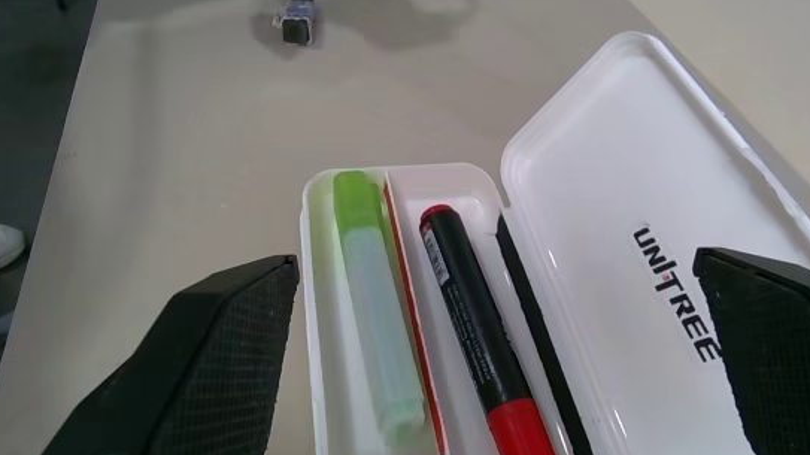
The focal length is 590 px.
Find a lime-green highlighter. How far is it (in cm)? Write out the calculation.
Location: (358, 205)
Edge pixels: (350, 172), (407, 442)
Size in pixels = sqrt((407 - 350)^2 + (442 - 172)^2) = 276 px
Actual size: about 11.5 cm
Depth = focal length * actual size / size in pixels = 590 * 11.5 / 276 = 24.6 cm
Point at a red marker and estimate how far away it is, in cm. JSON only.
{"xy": [513, 418], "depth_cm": 20.0}
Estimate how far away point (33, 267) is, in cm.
24.7
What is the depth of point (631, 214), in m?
0.231
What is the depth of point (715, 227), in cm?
20.1
